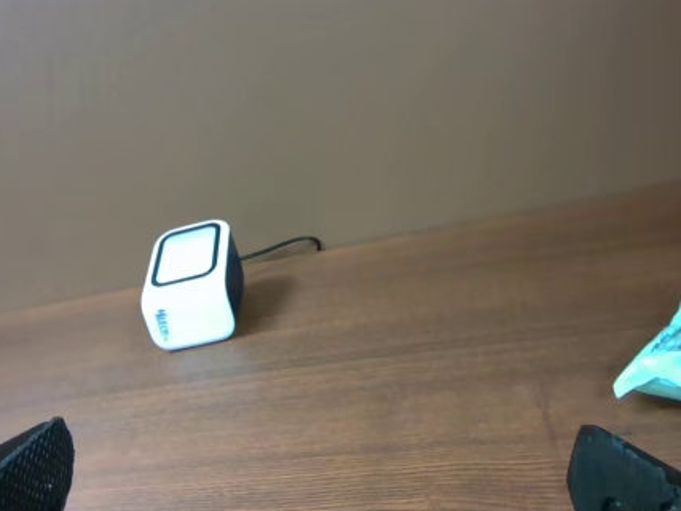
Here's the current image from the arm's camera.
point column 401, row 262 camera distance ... 569 millimetres
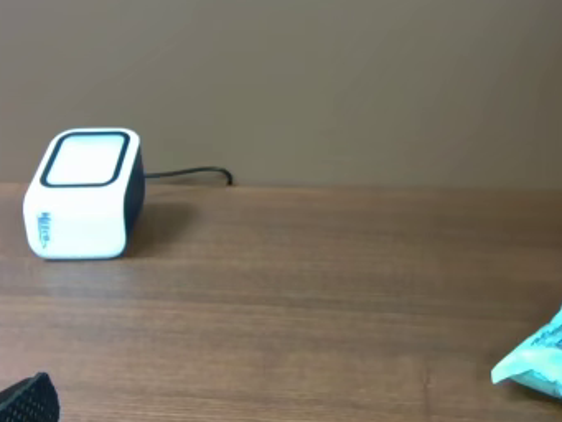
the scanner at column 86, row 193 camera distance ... 488 millimetres
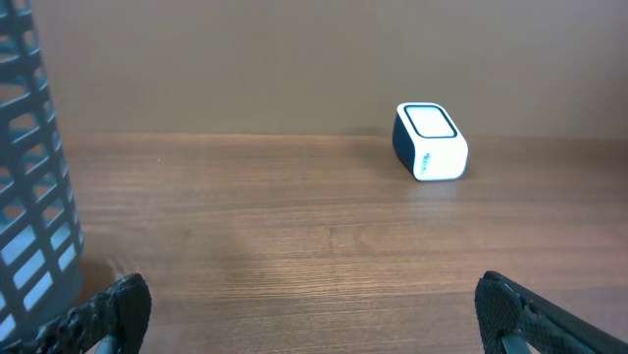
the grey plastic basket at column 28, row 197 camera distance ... 208 millimetres
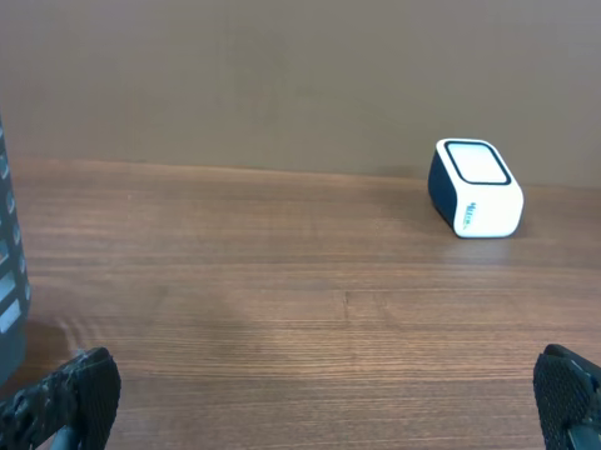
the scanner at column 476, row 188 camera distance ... 470 millimetres
